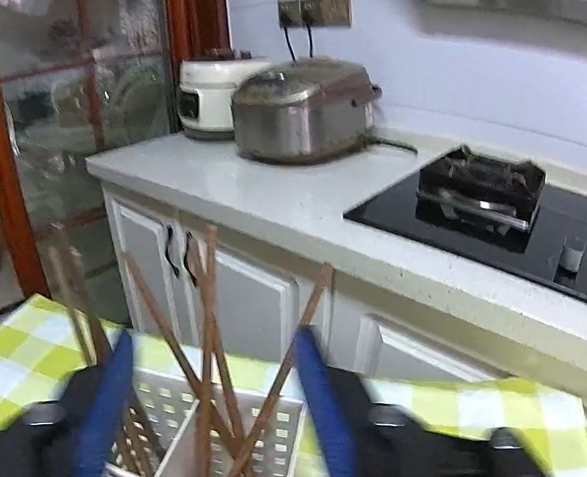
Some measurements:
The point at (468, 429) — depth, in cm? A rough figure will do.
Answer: 38 cm.
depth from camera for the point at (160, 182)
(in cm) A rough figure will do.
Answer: 80 cm.
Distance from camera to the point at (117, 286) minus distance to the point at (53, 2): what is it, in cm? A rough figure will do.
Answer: 52 cm.
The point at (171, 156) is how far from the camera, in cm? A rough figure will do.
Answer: 99 cm.
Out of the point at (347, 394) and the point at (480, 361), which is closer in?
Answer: The point at (347, 394).
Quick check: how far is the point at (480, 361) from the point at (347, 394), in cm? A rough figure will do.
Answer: 47 cm.
